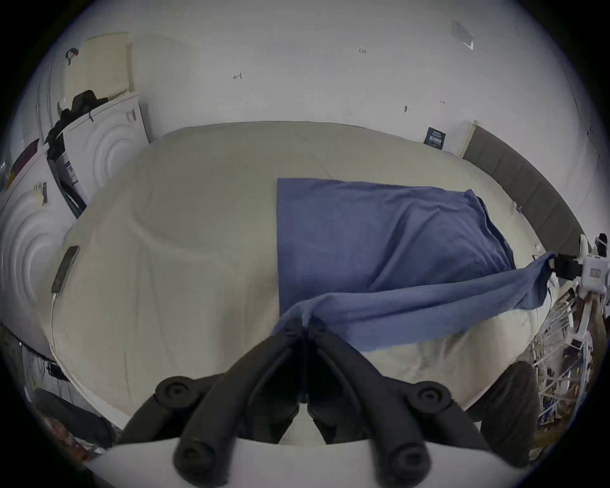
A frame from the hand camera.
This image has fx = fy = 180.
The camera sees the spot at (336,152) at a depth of 20.2 inches.
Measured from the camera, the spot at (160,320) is 6.9 inches away.
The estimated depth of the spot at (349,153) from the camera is 20.5 inches.
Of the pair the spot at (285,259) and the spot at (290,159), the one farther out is the spot at (290,159).
